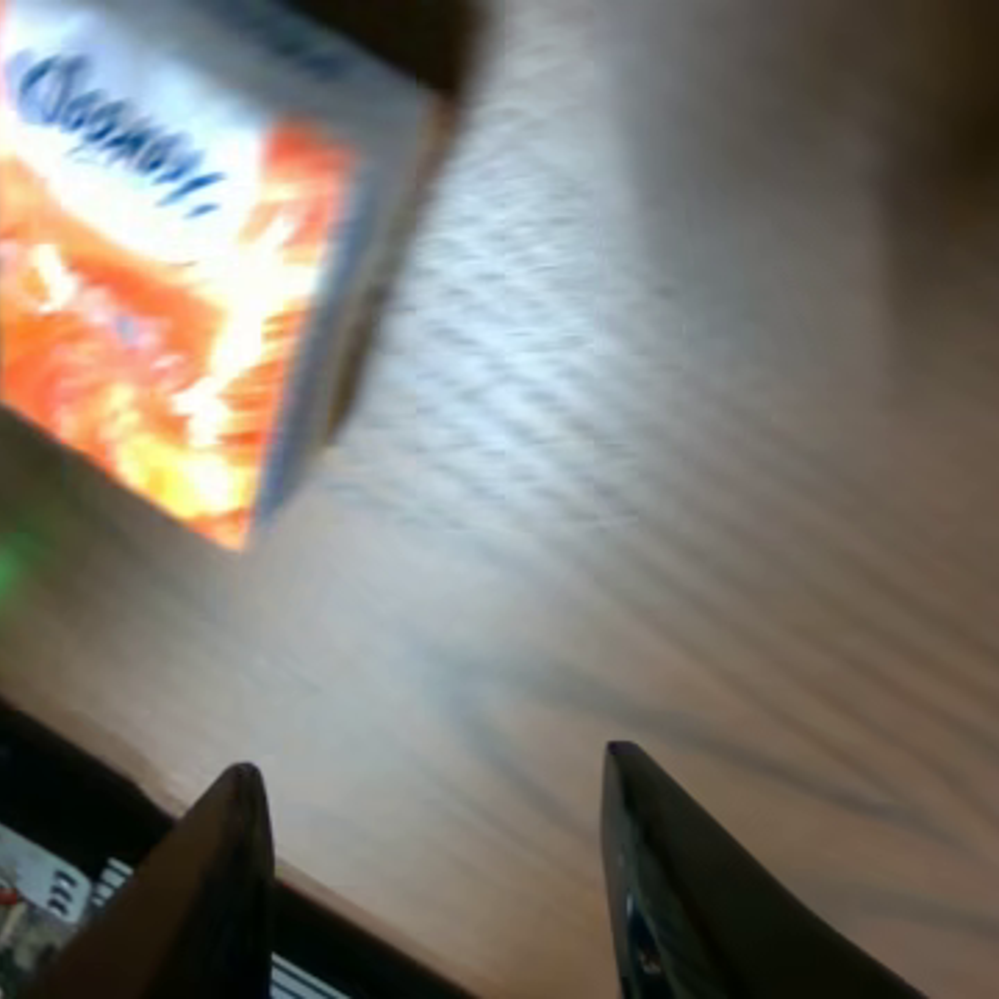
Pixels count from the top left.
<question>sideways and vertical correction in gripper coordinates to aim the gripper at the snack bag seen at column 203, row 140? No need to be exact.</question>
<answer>left by 2 centimetres, up by 7 centimetres</answer>
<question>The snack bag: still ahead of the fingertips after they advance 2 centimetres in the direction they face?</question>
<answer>yes</answer>
